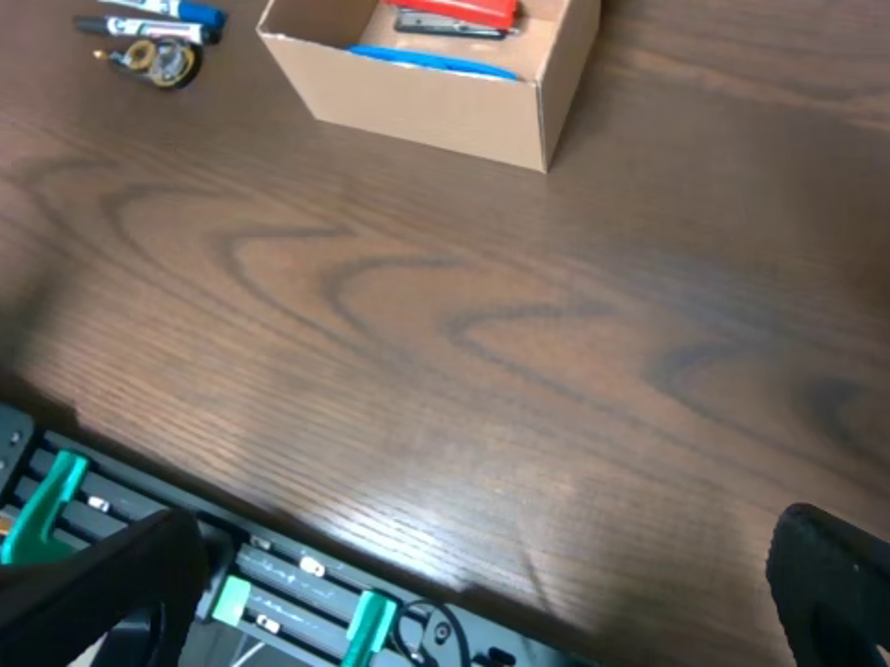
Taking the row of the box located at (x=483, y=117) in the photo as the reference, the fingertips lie below it.
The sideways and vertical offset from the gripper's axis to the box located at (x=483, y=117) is 1 mm to the left and 35 mm up.
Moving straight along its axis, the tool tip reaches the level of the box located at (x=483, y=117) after 342 mm.
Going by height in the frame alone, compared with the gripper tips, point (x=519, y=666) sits lower.
